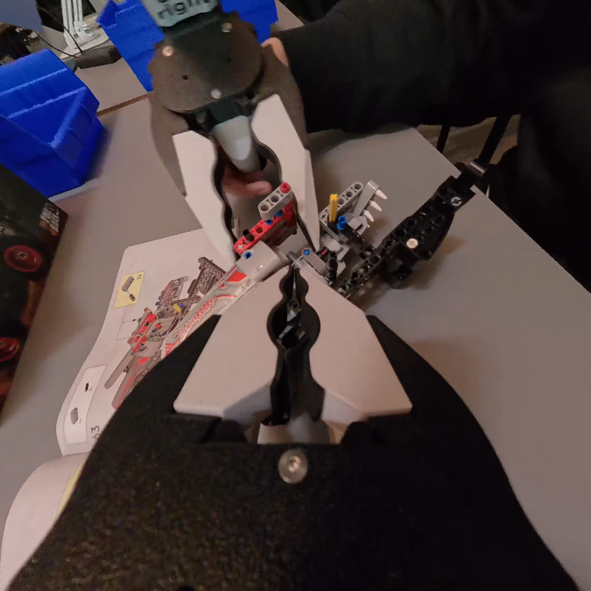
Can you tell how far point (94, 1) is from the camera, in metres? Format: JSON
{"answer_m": 1.896}
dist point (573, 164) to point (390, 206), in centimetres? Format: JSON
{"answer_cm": 12.2}
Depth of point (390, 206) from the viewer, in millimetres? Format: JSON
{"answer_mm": 224}
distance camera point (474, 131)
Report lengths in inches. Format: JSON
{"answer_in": 52.4}
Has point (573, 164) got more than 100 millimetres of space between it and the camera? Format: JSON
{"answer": true}
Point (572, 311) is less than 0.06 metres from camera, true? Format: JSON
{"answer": false}
